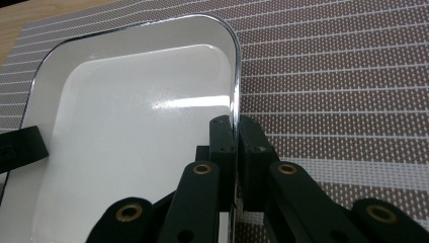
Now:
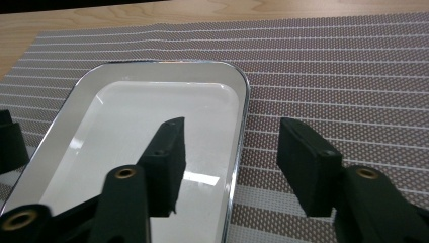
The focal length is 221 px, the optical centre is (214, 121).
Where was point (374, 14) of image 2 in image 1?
out of view
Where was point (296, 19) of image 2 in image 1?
out of view
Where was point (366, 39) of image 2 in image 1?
out of view
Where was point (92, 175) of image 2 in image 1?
[91, 162]
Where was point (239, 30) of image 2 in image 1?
out of view
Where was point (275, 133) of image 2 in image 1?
[279, 93]
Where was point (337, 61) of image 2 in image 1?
out of view
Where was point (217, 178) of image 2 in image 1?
hidden
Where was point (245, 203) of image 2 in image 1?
hidden
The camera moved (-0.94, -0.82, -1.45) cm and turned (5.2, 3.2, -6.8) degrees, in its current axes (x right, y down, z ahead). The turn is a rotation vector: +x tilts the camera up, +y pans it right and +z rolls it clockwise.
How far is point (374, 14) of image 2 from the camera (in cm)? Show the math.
Same point in image 1: out of view, so can't triangulate
Depth ≈ 17.3 cm
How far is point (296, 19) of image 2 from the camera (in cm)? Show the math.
Same point in image 1: out of view, so can't triangulate
Depth ≈ 19.1 cm
